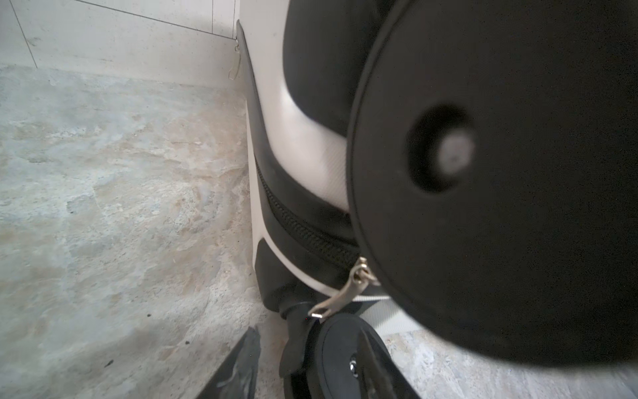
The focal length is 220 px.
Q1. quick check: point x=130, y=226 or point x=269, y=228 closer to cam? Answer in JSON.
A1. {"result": "point x=269, y=228"}

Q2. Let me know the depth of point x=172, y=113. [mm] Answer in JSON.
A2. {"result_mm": 319}

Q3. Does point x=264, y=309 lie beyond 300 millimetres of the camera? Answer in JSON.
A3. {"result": false}

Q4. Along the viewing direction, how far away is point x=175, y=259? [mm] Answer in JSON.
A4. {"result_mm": 180}

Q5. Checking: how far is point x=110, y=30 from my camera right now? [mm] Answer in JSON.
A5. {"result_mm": 339}

